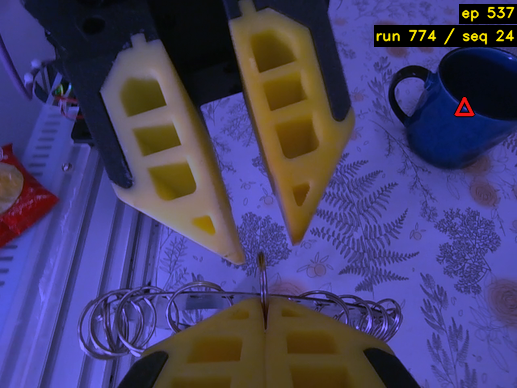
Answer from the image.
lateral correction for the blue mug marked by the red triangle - Right
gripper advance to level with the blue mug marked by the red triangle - 7.5 in
